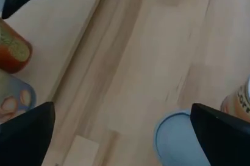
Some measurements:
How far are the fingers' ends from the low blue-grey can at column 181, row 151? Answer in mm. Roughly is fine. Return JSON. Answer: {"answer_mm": 120}
